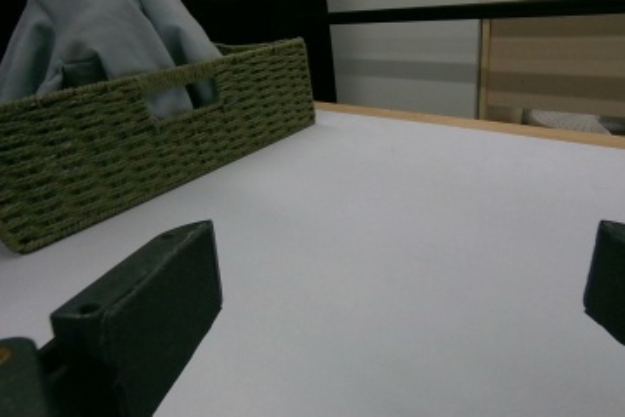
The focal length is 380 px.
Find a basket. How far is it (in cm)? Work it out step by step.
Position in the image: (92, 157)
Edges: (135, 76), (165, 190)
Span in the image = sqrt((165 - 135)^2 + (190 - 76)^2) = 118 px
Physical span: about 11.7 cm
Depth = focal length * physical span / span in the image = 380 * 11.7 / 118 = 37.7 cm
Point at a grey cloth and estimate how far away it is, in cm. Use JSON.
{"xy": [82, 40], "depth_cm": 35.1}
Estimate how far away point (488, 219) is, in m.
0.306
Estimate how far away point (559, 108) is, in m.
1.408
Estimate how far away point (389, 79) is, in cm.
169.1
